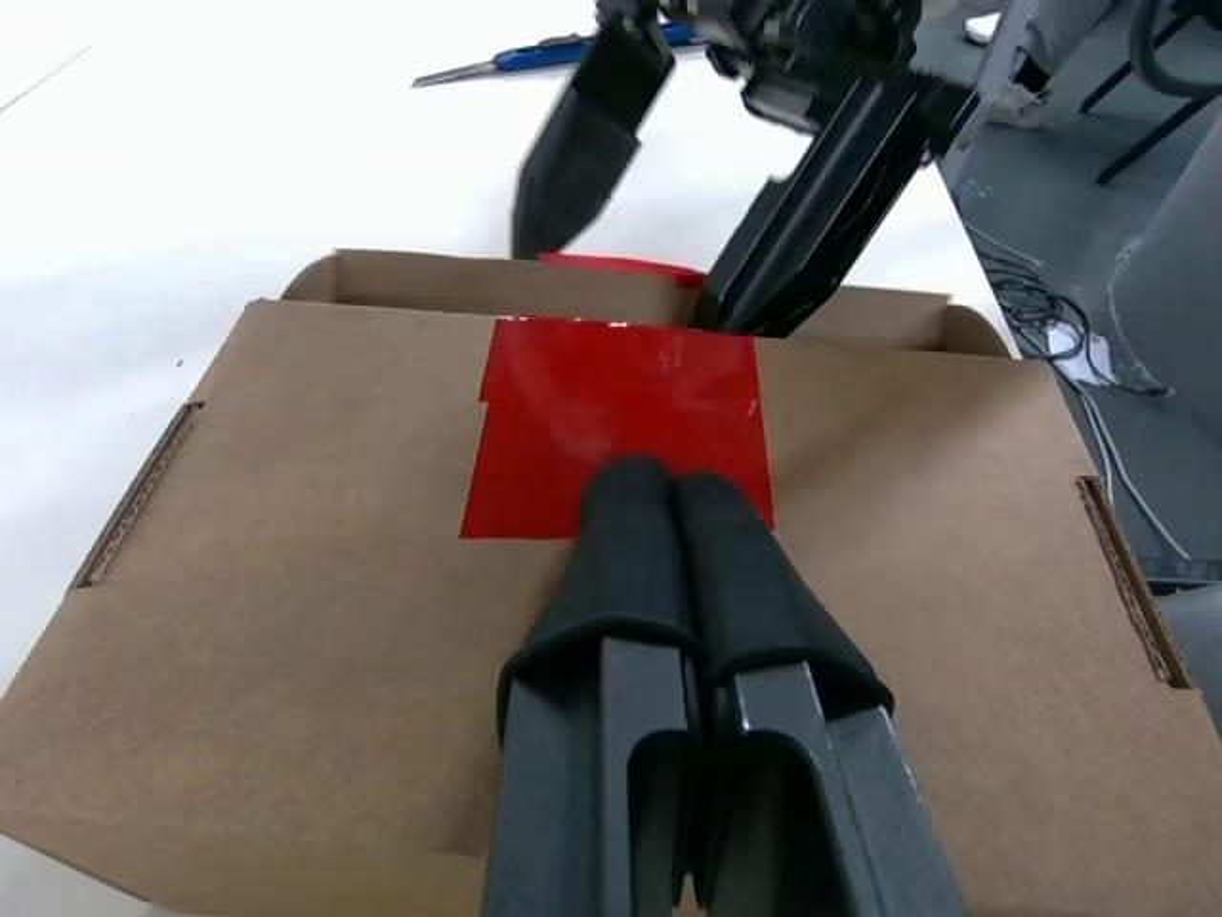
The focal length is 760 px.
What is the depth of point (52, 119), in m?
0.32
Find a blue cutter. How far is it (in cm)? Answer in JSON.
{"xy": [545, 54], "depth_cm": 34.6}
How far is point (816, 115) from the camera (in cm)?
17.0
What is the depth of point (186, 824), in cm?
8.2
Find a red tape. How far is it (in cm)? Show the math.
Location: (621, 426)
Edges: (482, 427), (764, 427)
Span in the image = 764 - 482 = 282 px
Physical span ≈ 4.6 cm
Depth = focal length * physical span / span in the image = 760 * 4.6 / 282 = 12.4 cm
